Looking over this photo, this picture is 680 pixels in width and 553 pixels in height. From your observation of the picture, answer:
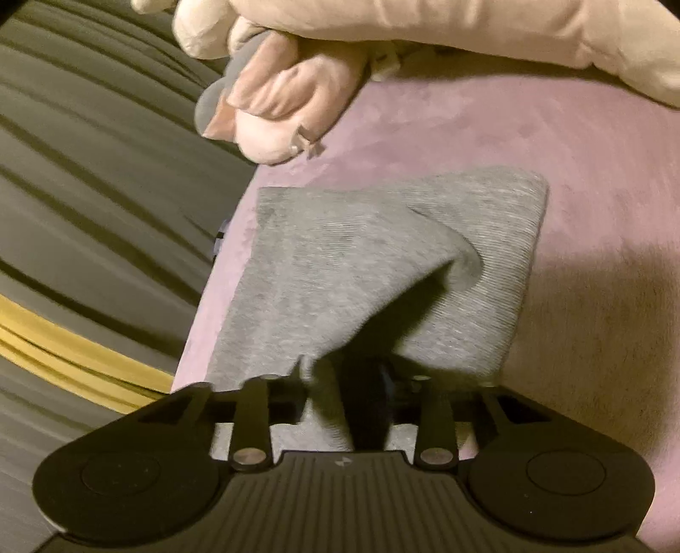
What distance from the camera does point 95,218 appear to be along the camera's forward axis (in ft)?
2.780

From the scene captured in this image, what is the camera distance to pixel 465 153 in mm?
193

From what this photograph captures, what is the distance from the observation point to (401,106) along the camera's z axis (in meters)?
0.271

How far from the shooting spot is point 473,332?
0.138 meters

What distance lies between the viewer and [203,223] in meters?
1.123

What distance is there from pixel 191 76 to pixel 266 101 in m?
1.056

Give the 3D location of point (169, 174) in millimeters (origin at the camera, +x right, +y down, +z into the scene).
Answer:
(-670, -440, 1004)

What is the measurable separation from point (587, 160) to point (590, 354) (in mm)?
107

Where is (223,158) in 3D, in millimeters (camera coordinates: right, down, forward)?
(-489, -527, 1113)

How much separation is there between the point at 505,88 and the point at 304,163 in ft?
0.816

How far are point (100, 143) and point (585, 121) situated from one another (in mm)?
1328

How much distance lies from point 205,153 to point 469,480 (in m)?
1.301

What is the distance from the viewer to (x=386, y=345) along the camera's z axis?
0.533 ft

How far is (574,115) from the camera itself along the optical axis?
5.37 inches

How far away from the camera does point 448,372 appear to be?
14.0 cm

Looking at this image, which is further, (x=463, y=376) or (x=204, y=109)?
(x=204, y=109)

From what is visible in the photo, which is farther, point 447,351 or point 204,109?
point 204,109

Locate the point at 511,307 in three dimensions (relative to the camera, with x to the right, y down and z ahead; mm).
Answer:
(76, 8, 132)

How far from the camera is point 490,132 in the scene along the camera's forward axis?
7.21 inches

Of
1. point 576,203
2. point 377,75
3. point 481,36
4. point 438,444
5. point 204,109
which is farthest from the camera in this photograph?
point 204,109

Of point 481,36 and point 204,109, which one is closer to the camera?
point 481,36

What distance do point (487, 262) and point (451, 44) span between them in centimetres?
18.2

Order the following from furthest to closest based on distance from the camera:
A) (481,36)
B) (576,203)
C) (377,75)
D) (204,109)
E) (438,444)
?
1. (204,109)
2. (377,75)
3. (481,36)
4. (576,203)
5. (438,444)
